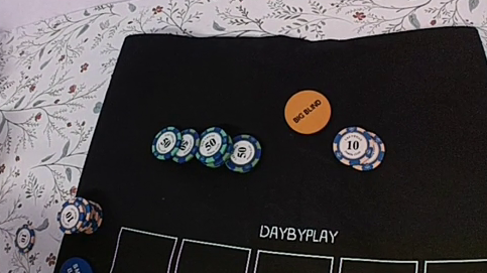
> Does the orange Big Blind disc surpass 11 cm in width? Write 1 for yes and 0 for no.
0
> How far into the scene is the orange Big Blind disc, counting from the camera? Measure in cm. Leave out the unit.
34.5
